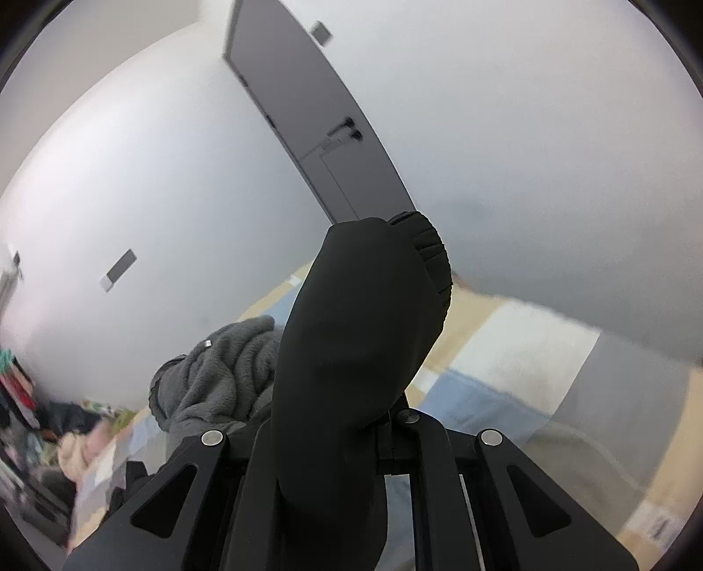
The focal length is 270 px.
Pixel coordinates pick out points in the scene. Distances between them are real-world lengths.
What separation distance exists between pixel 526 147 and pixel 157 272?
1.874m

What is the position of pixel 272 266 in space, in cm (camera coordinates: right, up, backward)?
(-50.7, 17.4, -171.9)

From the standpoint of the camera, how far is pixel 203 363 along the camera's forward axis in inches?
16.13

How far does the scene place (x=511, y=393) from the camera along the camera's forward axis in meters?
0.244

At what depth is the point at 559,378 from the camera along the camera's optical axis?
214mm

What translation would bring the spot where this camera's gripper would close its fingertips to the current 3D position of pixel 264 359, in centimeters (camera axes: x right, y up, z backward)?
(-14.9, -7.9, -31.6)

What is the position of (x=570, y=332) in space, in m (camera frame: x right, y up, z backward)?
(0.276, -0.049, -0.248)

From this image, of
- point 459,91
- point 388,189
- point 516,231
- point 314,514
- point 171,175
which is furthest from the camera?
point 171,175

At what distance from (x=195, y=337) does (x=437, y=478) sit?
1854 millimetres

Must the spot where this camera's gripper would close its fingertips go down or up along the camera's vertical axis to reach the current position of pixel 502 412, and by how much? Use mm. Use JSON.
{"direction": "down", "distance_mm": 91}

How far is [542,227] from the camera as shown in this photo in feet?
1.988

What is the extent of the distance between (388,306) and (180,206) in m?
1.743

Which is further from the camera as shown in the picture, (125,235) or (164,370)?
(125,235)

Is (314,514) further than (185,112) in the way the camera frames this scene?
No

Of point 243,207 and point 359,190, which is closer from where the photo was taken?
point 359,190

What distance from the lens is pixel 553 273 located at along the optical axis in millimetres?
667

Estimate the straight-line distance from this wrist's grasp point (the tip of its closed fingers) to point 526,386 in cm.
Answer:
23.1

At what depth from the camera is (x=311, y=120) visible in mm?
1123

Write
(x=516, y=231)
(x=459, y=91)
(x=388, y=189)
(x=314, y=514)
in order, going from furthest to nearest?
(x=388, y=189) > (x=516, y=231) > (x=459, y=91) > (x=314, y=514)

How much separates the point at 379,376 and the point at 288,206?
5.781 feet

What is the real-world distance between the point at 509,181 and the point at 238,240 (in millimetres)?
1503

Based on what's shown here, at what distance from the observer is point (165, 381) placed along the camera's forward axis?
19.71 inches

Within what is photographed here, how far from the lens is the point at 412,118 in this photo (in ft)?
2.327

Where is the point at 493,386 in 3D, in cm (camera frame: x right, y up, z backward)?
(16.6, -10.7, -26.5)

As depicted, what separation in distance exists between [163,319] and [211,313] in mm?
348

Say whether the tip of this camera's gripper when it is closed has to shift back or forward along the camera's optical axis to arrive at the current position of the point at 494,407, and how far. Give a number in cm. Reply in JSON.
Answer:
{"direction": "forward", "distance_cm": 11.5}

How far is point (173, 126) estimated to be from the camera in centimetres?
118.8
